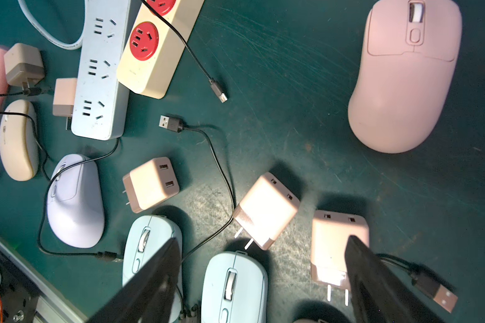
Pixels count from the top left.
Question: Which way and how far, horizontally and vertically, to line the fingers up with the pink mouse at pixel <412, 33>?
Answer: right by 97 mm, up by 81 mm

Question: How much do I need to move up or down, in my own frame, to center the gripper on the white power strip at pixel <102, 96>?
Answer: up by 19 mm

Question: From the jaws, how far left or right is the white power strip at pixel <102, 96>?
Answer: left by 177 mm

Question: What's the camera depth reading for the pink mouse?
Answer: 140 mm

